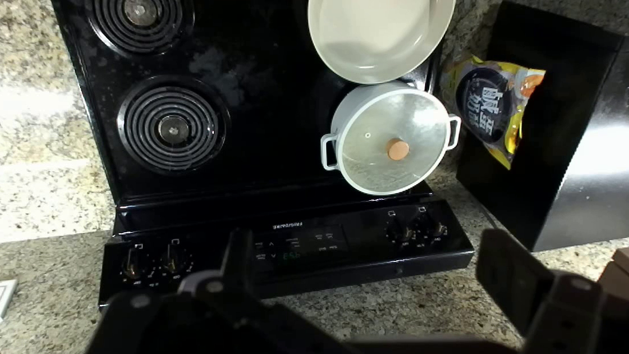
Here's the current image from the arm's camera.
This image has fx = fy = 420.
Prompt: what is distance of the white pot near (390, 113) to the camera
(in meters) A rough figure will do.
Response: Its depth is about 0.85 m.

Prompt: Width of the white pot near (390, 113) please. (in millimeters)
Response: Around 240 mm, I'd say.

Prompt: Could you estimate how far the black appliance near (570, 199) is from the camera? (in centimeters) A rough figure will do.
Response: 85 cm, roughly.

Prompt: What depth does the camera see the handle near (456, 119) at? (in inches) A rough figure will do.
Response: It's 35 in away.

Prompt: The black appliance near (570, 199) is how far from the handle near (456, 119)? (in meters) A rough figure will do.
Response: Best guess: 0.28 m.

